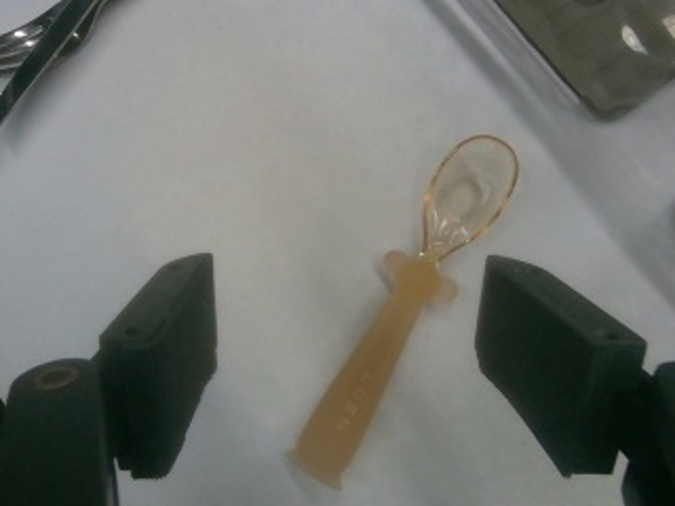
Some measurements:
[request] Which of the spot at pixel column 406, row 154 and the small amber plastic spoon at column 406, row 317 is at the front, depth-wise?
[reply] the small amber plastic spoon at column 406, row 317
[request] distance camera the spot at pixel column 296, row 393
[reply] 16.0 cm
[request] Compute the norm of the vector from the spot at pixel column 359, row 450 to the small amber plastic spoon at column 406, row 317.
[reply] 4.9 cm
